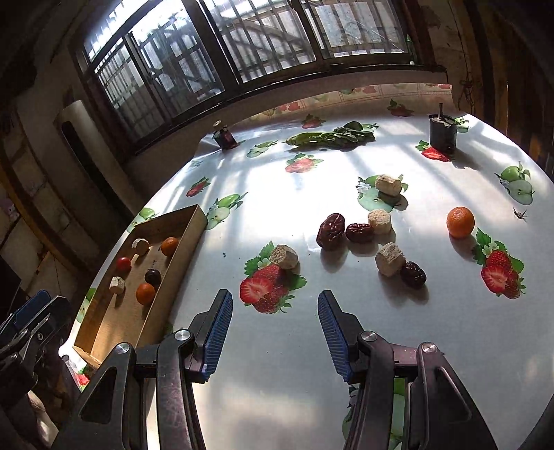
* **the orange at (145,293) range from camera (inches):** 10
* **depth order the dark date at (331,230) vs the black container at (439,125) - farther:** black container
